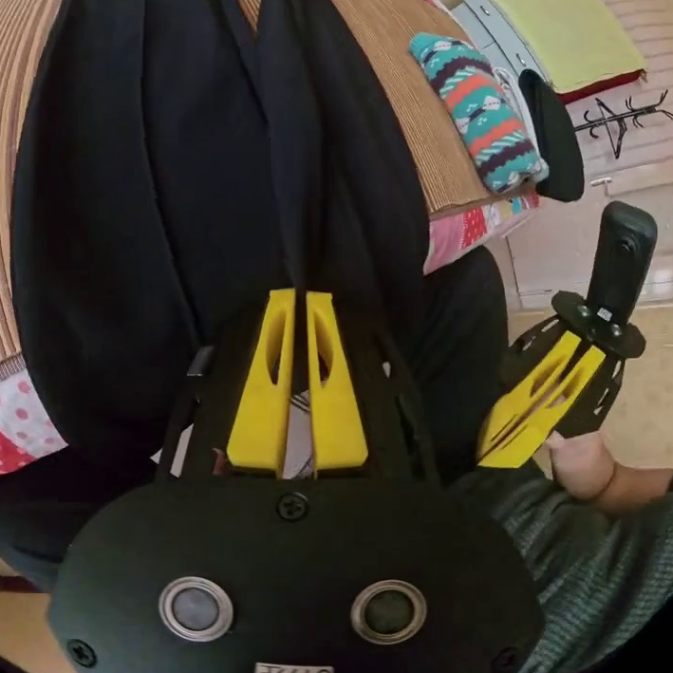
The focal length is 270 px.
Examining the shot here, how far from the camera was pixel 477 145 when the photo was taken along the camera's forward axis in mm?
422

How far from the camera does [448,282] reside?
0.46m

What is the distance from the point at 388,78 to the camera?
0.987 feet

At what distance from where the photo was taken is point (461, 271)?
463 millimetres

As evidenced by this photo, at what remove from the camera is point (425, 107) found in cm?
35.8

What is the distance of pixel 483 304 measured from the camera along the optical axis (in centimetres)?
45.3

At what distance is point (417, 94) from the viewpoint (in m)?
0.35

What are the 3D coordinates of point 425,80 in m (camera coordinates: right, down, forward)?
(0.207, -0.516, 0.376)

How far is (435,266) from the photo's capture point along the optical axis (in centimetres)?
40.4

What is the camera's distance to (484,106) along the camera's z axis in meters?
0.36
